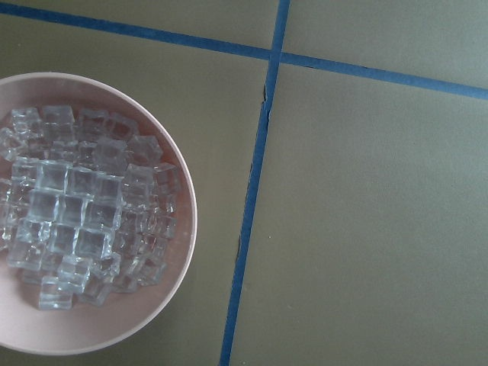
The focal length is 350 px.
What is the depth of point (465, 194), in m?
0.360
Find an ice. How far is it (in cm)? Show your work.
Pixel: (53, 296)
Edge pixels: (40, 292), (72, 292)
Span in pixels = 72 − 40 = 32 px
Physical span ≈ 2.6 cm
Distance = focal length × physical span ÷ span in pixels = 350 × 2.6 ÷ 32 = 28.4 cm
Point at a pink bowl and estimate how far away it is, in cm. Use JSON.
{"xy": [85, 328], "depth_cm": 28.4}
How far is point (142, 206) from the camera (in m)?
0.298
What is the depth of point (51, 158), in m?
0.293
